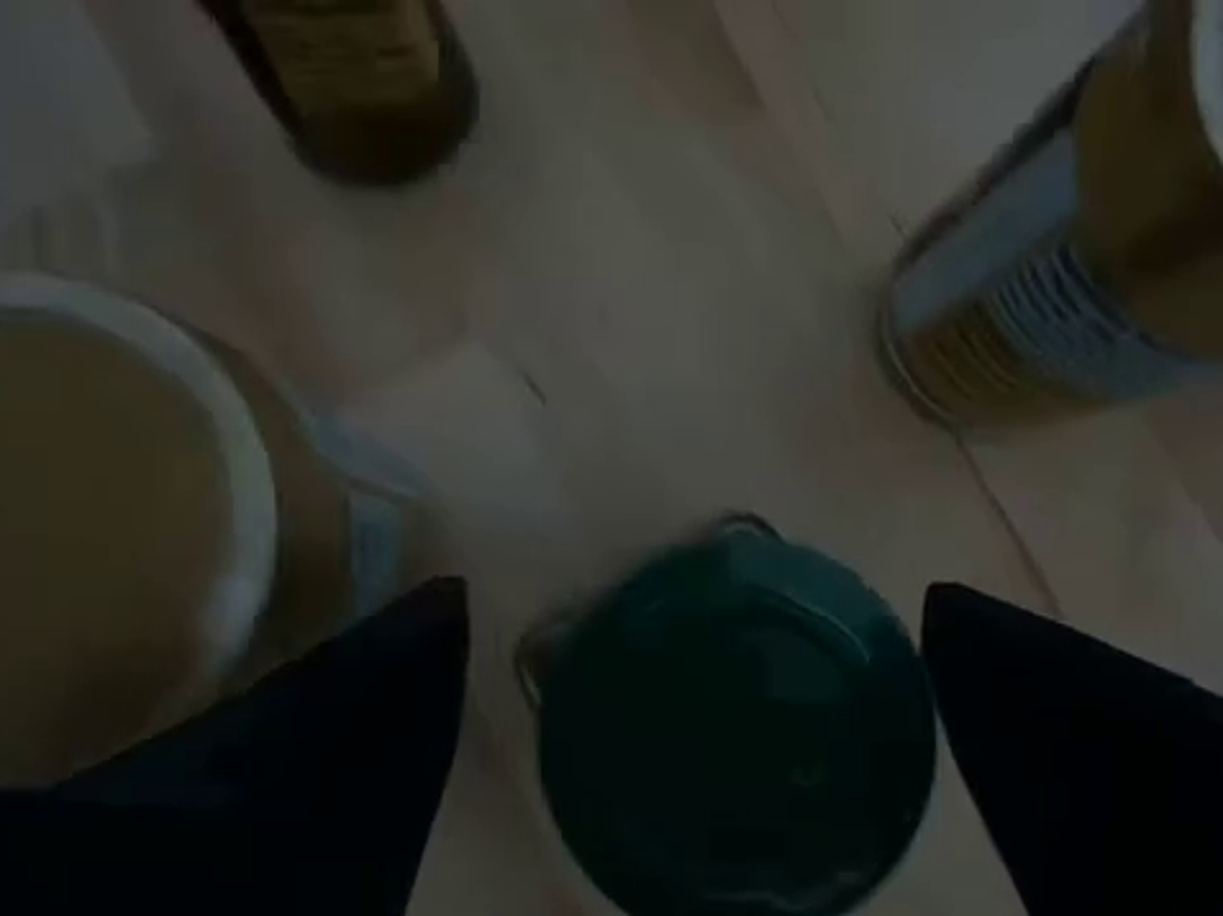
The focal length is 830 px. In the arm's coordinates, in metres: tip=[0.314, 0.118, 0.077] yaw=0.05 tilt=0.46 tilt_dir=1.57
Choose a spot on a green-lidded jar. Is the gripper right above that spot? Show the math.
Green-lidded jar: pixel (732, 724)
Spot straight below the gripper: (710, 606)
Offset right in the picture ≈ 0.000 m
Offset up in the picture ≈ -0.011 m
Picture right, in the arm's axes = (cos(yaw), sin(yaw)) = (cos(0.05), sin(0.05)) = (0.999, 0.050)
Picture up, in the arm's axes = (-sin(yaw), cos(yaw)) = (-0.050, 0.999)
Move = offset right · picture right + offset up · picture up = 0.000 · (0.999, 0.050) + (-0.011) · (-0.050, 0.999) = (0.001, -0.011) m
New position = tip + move = (0.314, 0.118) + (0.001, -0.011) = (0.315, 0.107) m
Length of the move = √(0.001² + (-0.011)²) = 0.011 m
Lined up (within 0.02 m)? 0.011 < 0.02, so yes
